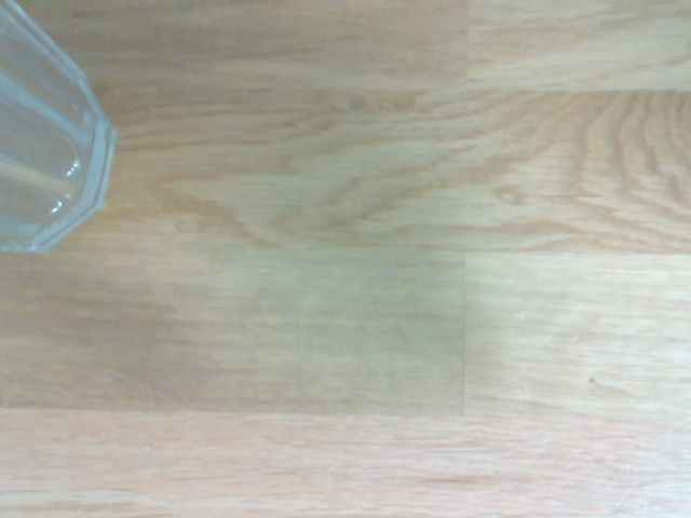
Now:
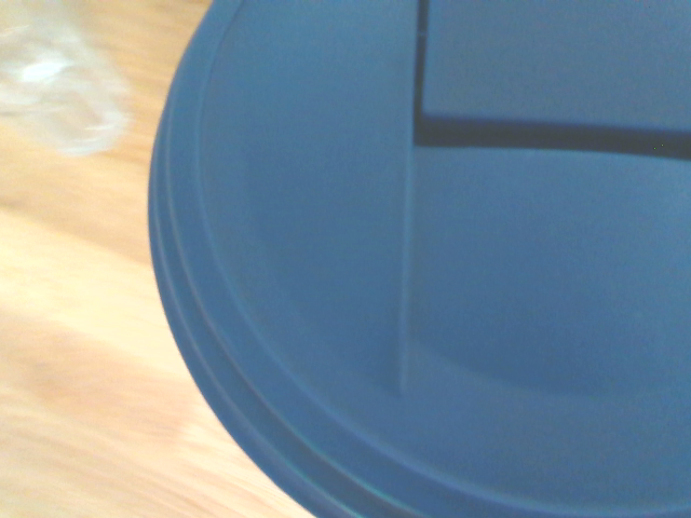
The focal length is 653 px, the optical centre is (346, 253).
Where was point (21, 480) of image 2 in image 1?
out of view
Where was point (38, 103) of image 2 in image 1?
out of view
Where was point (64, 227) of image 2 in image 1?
[84, 401]
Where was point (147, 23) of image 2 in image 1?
out of view
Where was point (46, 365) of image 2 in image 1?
out of view
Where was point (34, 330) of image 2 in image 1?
out of view
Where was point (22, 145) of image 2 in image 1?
out of view
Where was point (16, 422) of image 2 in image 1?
out of view
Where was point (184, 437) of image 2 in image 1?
out of view
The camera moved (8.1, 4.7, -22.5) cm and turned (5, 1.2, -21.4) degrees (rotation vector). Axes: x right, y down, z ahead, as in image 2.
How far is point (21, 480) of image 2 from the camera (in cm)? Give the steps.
In image 1: out of view, so can't triangulate
Depth ≈ 39.2 cm
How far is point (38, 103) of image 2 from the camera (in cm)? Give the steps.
In image 1: out of view, so can't triangulate
Depth ≈ 44.0 cm
